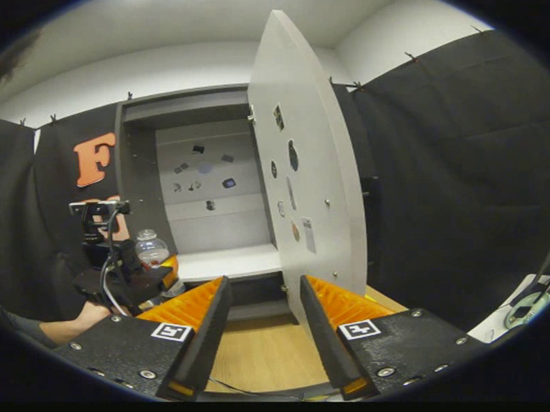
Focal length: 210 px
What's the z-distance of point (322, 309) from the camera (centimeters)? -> about 10 cm
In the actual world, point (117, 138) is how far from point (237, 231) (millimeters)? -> about 620 mm
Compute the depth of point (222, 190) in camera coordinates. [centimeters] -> about 83 cm
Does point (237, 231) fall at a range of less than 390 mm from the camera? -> no
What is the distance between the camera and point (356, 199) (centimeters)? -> about 17 cm
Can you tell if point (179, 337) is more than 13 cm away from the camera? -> no
